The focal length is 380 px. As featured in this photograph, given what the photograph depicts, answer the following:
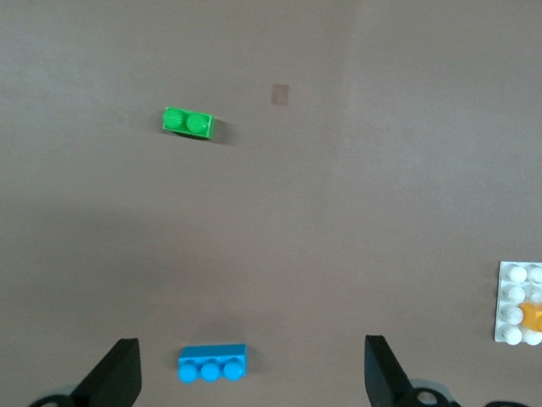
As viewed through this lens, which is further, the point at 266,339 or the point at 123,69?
the point at 266,339

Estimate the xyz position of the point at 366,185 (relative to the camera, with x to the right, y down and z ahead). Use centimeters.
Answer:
(14.2, -2.6, 56.4)

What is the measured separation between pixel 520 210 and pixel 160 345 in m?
0.590

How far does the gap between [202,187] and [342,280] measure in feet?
0.831

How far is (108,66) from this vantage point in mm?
548

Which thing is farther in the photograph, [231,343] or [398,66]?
[231,343]

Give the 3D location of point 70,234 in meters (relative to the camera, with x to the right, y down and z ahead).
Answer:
(-0.300, 0.047, 0.570)

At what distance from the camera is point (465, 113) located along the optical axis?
1.821 feet

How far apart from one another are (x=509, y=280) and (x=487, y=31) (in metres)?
0.374

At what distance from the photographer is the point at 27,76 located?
0.549 meters

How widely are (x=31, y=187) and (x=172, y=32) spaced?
30.8 centimetres

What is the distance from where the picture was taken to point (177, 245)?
572mm

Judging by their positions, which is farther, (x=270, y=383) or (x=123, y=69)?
(x=270, y=383)

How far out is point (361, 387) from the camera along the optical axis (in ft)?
1.944

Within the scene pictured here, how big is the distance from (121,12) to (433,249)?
577mm

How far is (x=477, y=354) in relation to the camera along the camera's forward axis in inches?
23.18

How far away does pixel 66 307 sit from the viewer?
0.580 meters

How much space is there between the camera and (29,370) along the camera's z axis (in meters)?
0.588

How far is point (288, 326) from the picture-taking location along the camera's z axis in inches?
22.97

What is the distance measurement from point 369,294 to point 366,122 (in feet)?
0.855

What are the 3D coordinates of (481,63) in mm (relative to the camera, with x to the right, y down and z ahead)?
(311, -207, 548)
